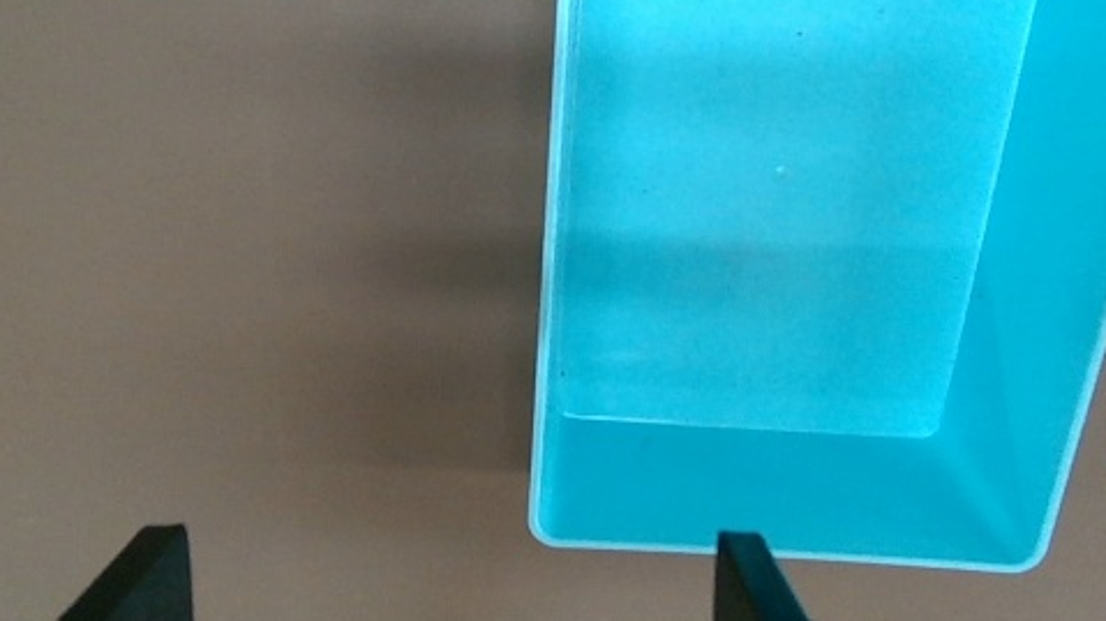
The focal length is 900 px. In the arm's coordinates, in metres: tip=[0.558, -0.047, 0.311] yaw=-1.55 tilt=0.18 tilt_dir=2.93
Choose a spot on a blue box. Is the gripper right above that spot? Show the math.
Blue box: pixel (871, 51)
Spot straight below the gripper: (518, 170)
Offset right in the image ≈ 0.173 m
Offset up in the image ≈ 0.059 m
Image right, in the arm's axes = (cos(yaw), sin(yaw)) = (cos(-1.55), sin(-1.55)) = (0.021, -1.000)
Image up, in the arm's axes = (-sin(yaw), cos(yaw)) = (1.000, 0.021)
Move = offset right × image right + offset up × image up = 0.173 × (0.021, -1.000) + 0.059 × (1.000, 0.021) = (0.063, -0.172) m
Goal = tip + move = (0.558, -0.047) + (0.063, -0.172) = (0.621, -0.219) m
Distance to move = √(0.063² + (-0.172)²) = 0.183 m
Lined up (within 0.02 m)? 0.183 ≥ 0.02, so no
